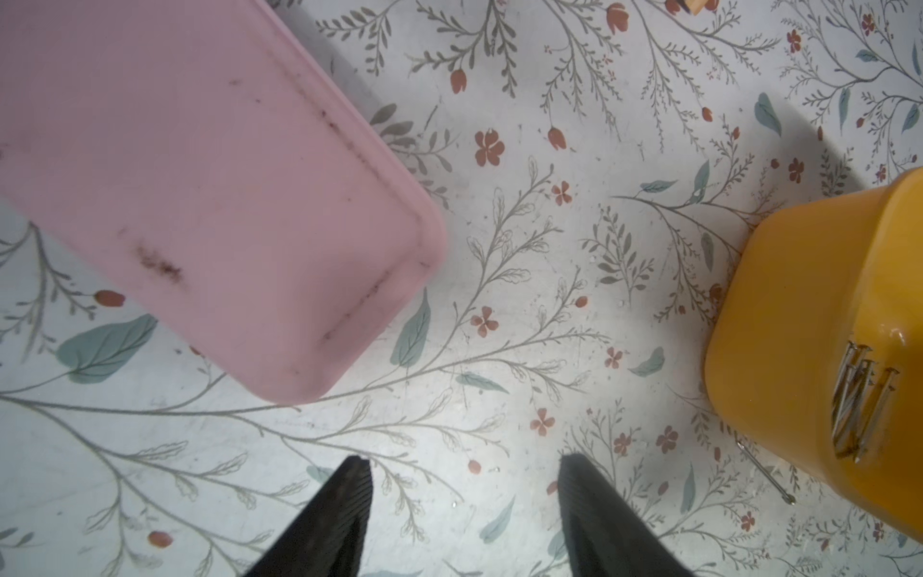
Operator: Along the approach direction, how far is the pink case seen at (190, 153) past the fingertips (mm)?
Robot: 40 millimetres
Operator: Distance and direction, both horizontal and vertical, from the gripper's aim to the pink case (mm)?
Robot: Left by 80 millimetres / up by 78 millimetres
